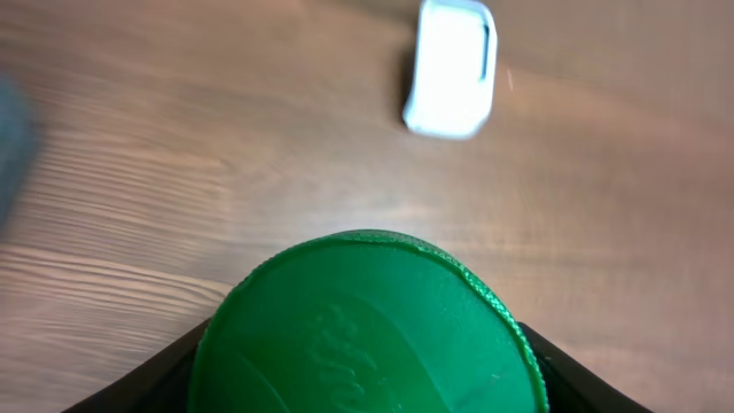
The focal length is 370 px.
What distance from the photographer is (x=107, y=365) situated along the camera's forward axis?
12.52 inches

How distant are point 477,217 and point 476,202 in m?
0.019

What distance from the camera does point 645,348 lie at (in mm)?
449

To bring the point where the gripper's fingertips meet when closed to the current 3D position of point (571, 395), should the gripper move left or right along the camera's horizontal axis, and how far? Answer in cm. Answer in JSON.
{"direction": "right", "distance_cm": 3.5}

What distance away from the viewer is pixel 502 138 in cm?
48.7

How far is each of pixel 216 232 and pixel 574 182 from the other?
44.7cm

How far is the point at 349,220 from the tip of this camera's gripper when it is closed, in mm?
312

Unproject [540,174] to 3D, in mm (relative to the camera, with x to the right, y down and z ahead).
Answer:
(225, -43, 485)

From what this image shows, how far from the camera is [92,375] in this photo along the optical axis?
31.3cm

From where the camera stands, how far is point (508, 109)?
503mm

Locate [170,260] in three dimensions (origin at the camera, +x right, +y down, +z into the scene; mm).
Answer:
(-189, 51, 353)

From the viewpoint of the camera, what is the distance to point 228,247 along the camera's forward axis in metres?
0.369

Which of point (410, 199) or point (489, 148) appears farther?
point (489, 148)

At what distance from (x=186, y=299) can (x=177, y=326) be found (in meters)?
0.024

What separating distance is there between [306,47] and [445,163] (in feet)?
0.727

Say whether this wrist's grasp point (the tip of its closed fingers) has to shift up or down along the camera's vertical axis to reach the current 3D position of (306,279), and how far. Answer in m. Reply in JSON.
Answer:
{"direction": "up", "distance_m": 0.020}

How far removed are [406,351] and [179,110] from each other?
41.0 cm

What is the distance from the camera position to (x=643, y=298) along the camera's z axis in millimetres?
469

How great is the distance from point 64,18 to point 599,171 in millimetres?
672

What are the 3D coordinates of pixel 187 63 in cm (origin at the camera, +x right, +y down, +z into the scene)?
(-20.2, -16.1, 41.4)

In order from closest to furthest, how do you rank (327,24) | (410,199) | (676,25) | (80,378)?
1. (80,378)
2. (410,199)
3. (327,24)
4. (676,25)

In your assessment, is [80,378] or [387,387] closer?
[387,387]

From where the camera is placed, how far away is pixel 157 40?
413mm

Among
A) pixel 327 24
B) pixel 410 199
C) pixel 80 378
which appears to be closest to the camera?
pixel 80 378

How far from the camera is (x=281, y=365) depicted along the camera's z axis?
0.067m

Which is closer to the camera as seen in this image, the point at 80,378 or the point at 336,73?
the point at 80,378

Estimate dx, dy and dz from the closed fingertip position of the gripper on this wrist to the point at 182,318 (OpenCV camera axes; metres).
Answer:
(-0.170, 0.068, 0.246)
